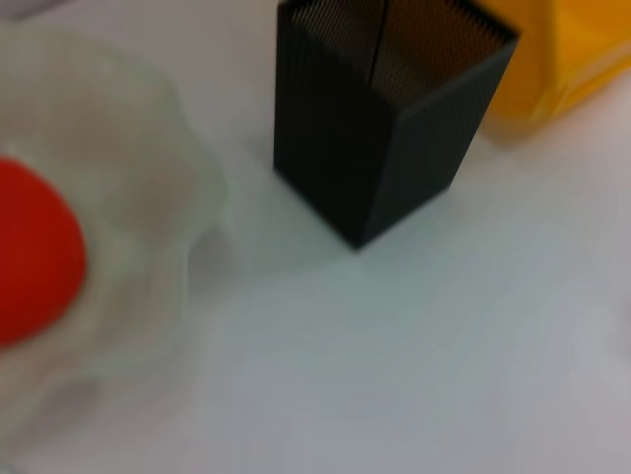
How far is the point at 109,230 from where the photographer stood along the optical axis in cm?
29.9

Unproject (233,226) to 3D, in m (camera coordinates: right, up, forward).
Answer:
(-0.039, 0.007, 0.309)

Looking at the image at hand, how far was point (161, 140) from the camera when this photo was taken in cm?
29.9

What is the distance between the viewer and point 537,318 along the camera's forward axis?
294 millimetres

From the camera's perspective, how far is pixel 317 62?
9.29 inches

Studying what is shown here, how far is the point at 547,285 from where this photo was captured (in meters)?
0.304

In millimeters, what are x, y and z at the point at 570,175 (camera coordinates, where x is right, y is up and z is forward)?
(148, 36, 342)

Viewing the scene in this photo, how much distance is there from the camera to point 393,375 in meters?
0.275

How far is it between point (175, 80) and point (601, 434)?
0.289 meters

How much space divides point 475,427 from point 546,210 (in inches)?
5.08

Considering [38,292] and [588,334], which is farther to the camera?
[588,334]

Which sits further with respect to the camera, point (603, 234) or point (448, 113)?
point (603, 234)

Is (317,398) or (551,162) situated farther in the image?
(551,162)

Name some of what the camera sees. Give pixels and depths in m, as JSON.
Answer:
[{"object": "trash can", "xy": [578, 50], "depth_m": 0.308}, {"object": "pen holder", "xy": [393, 118], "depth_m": 0.223}]

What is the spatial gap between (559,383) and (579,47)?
16.9 cm

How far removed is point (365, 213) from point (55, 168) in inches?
6.42

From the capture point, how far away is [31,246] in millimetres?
246

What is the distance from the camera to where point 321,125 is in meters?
0.263
